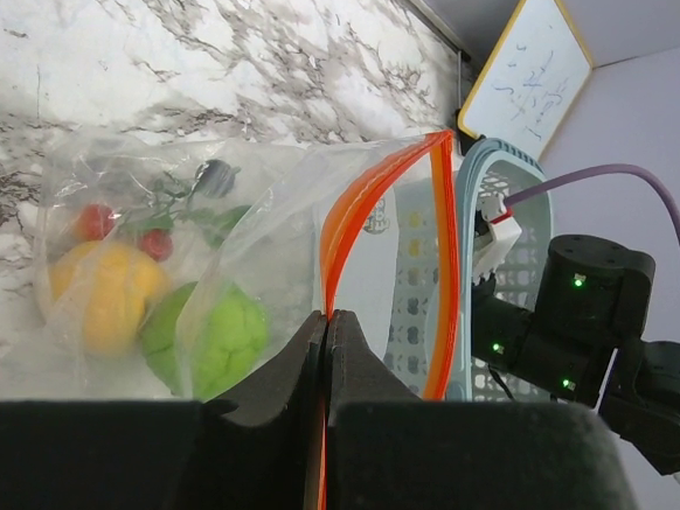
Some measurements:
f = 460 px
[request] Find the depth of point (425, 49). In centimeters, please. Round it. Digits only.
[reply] 62
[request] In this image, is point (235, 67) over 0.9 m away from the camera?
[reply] Nope
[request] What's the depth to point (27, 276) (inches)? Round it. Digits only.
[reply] 10
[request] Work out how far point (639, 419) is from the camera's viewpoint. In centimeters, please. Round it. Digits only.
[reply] 30
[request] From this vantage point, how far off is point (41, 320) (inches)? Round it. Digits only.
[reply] 10
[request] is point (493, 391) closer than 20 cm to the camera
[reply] Nope
